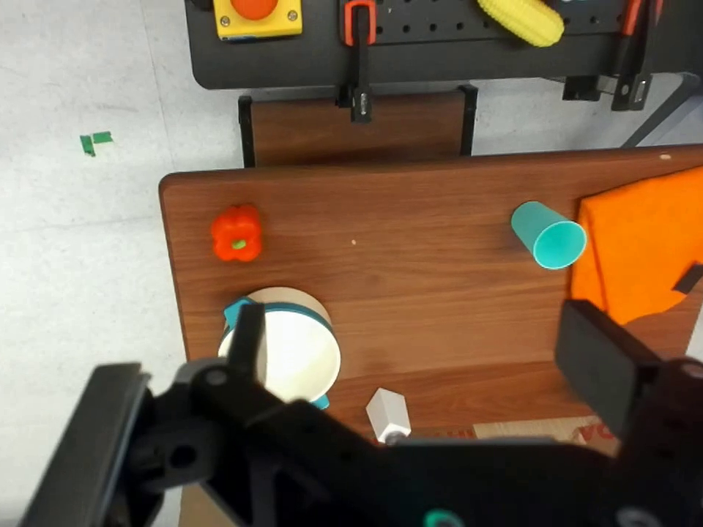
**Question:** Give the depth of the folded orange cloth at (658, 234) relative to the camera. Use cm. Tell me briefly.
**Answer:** Roughly 62.4 cm.

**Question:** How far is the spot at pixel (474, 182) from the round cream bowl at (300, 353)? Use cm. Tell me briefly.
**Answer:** They're about 25.6 cm apart.

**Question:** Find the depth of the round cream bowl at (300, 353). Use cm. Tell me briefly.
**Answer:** Close to 57.5 cm.

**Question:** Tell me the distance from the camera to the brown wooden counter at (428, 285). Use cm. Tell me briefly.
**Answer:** I'd estimate 61.6 cm.

